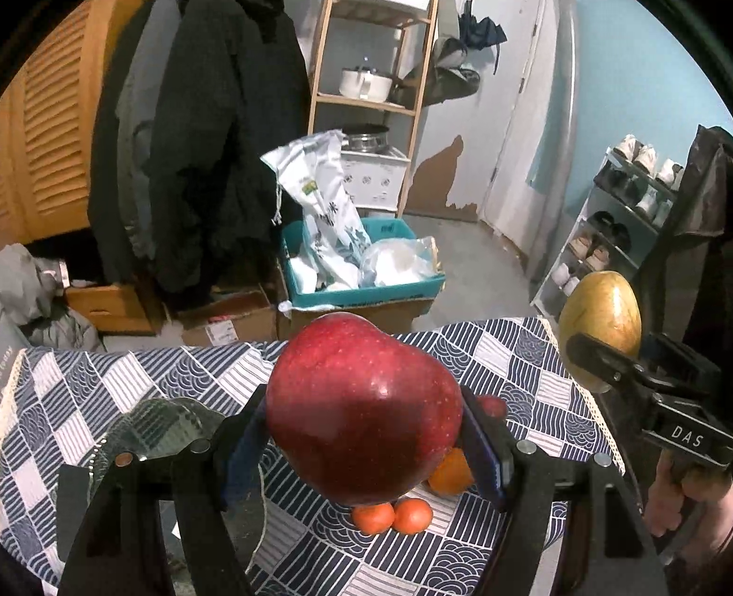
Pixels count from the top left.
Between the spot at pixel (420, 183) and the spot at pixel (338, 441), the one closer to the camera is the spot at pixel (338, 441).
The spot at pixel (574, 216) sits 46.4 inches from the camera.
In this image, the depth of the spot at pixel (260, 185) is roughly 21.0 inches.
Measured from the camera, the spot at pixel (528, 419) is 15.3 inches away.
